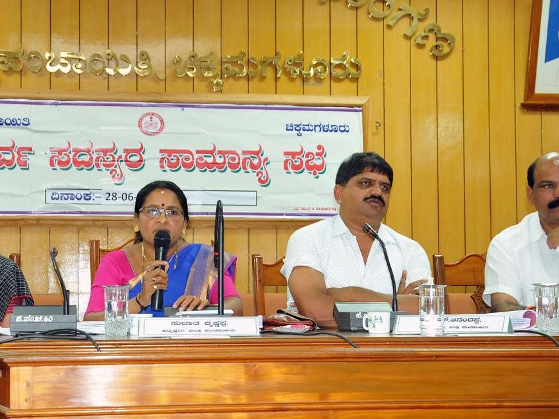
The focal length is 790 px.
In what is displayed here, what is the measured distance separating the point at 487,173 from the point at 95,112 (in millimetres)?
2075

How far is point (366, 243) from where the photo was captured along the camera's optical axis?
121 inches

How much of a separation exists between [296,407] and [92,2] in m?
3.01

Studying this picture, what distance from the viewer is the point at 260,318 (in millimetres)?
1987

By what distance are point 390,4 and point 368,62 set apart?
331 millimetres

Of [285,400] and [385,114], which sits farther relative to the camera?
[385,114]

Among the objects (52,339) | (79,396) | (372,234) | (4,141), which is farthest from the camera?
(4,141)

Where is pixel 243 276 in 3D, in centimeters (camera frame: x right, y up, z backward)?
(-19, -34, -408)

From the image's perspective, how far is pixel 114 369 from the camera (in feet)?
4.84

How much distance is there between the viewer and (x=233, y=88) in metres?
4.06

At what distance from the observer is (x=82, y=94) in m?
3.89

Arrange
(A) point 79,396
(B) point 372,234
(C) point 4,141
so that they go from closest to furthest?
(A) point 79,396
(B) point 372,234
(C) point 4,141

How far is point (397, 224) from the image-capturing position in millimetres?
4191

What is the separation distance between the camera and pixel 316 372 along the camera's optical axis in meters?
1.54

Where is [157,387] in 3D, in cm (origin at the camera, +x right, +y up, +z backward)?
(-23, -34, -149)

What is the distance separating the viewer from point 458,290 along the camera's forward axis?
4210 millimetres

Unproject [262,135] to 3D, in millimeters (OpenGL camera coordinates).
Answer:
(-85, 379, -4046)

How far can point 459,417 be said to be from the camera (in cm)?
158

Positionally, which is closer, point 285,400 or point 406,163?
point 285,400

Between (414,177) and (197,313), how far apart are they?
7.82 feet

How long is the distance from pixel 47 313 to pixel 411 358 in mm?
893

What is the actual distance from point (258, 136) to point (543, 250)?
1.65 meters

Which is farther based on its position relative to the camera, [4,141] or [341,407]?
[4,141]
